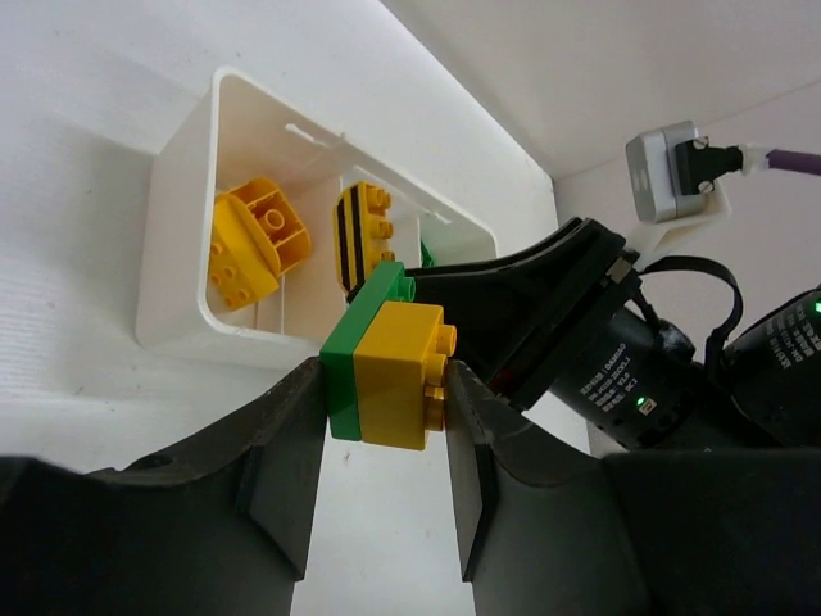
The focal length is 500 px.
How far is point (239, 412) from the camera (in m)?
0.100
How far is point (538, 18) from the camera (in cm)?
64.1
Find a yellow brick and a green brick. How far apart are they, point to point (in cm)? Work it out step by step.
Yellow brick: at (403, 352), depth ≈ 13.2 cm
Green brick: at (386, 285), depth ≈ 16.9 cm
Gap across the image ≈ 2.1 cm
Depth gap = 16.9 - 13.2 = 3.7 cm
Distance = √(gap across the image² + depth gap²) = √(2.1² + 3.7²) = 4.3 cm
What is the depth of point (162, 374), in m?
0.286
